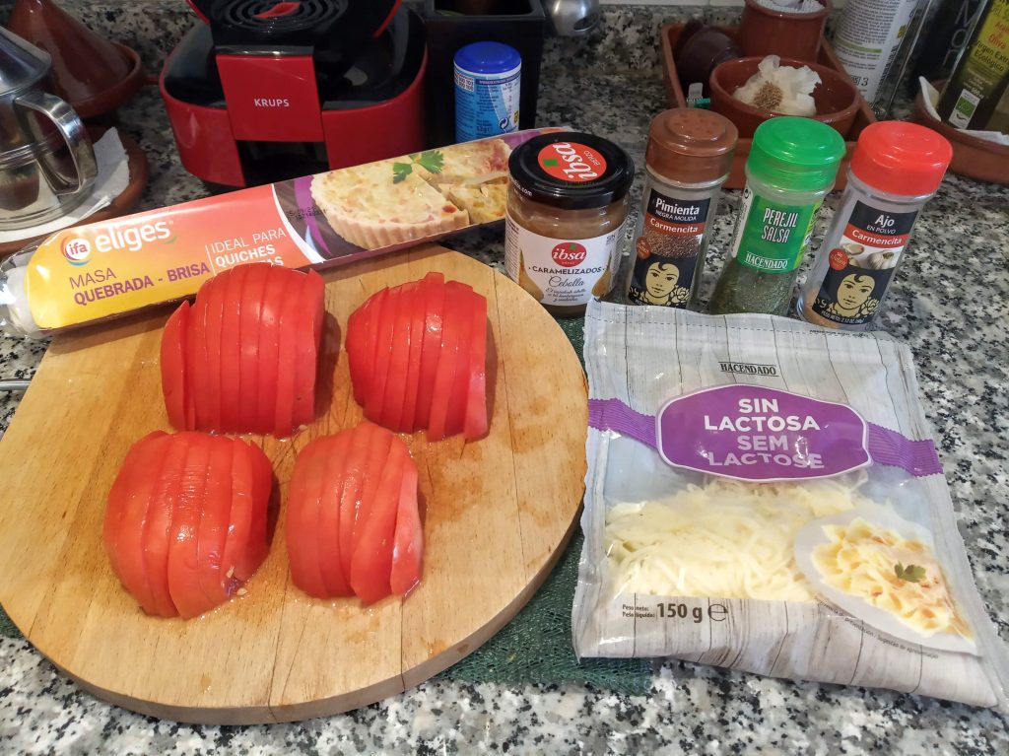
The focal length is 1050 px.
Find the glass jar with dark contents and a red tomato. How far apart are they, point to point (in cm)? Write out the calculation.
Glass jar with dark contents: pixel (568, 218), depth ≈ 50.0 cm
Red tomato: pixel (134, 515), depth ≈ 41.2 cm
Offset in the image plane ≈ 21.9 cm
Depth offset = 50.0 - 41.2 = 8.8 cm
Total distance = sqrt(offset in the image plane^2 + depth offset^2) = sqrt(21.9^2 + 8.8^2) = 23.6 cm
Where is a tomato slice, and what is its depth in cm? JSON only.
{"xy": [189, 530], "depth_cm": 41.1}
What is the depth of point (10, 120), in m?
0.521
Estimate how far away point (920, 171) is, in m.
0.453
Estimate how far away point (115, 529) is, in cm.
41.3
